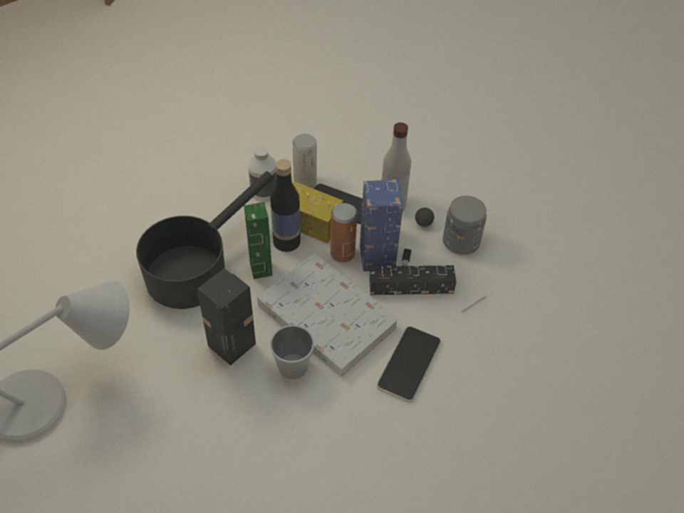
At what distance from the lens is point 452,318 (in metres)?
1.638

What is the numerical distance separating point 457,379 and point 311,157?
573 millimetres

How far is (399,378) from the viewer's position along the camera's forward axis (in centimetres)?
153.8

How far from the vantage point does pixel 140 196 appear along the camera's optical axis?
5.992 feet

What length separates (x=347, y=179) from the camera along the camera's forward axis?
1.874 meters

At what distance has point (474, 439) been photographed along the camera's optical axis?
147.2 cm

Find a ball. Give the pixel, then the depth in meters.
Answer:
[425,216], 1.757 meters

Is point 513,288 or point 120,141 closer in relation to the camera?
point 513,288

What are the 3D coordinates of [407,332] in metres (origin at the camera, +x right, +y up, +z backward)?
(0.130, -0.149, -1.604)

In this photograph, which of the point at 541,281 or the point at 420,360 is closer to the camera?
the point at 420,360

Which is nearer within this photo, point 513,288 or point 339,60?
point 513,288

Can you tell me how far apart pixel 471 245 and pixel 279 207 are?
0.412m

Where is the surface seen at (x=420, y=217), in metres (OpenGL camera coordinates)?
(0.170, 0.084, -1.760)

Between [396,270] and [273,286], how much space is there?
0.826ft

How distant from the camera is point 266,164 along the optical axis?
1.753 meters

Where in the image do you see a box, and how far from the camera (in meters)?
(227, 315), 1.439 meters

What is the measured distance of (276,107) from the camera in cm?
202.6

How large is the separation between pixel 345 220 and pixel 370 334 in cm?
23.1

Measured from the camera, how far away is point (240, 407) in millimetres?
1501
